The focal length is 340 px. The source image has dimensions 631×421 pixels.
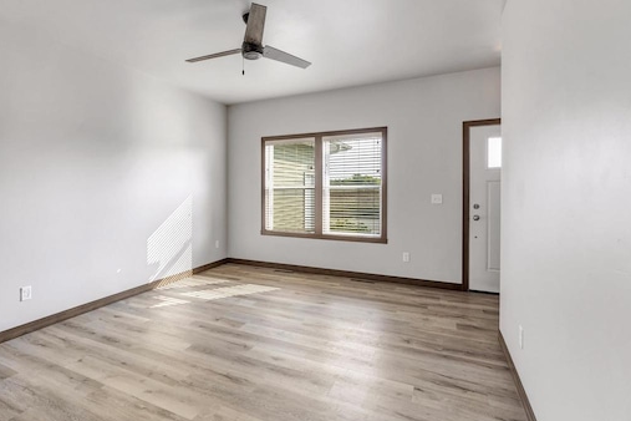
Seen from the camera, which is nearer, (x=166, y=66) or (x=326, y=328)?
(x=326, y=328)

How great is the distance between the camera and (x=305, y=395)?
214cm

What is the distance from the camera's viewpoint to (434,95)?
4.42m

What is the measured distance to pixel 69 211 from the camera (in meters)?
3.16

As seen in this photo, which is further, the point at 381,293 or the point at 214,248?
the point at 214,248

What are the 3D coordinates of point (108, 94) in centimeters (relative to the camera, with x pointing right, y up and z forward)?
(-232, 130, 353)

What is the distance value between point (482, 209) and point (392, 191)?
1.08 m

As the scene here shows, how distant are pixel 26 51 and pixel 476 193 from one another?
494 cm

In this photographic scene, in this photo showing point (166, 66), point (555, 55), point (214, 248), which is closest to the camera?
point (555, 55)

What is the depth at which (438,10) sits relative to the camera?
2777 mm

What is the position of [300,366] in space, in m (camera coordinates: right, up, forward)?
(-0.12, -1.12, 2.48)

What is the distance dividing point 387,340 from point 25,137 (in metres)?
3.63

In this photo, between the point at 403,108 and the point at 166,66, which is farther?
the point at 403,108

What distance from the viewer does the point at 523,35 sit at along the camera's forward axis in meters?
2.15

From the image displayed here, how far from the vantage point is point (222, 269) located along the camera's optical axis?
5334 millimetres

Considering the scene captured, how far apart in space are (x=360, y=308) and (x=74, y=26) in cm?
384

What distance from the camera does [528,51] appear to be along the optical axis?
2015 mm

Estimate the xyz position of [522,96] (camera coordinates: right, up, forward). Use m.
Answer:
(1.27, 0.71, 2.19)

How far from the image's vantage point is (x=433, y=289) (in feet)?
14.7

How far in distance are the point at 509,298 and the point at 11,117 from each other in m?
4.26

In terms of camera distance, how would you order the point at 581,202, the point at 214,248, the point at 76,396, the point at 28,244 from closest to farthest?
the point at 581,202 < the point at 76,396 < the point at 28,244 < the point at 214,248

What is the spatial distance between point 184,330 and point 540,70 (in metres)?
3.18

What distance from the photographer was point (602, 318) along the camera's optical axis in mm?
1128
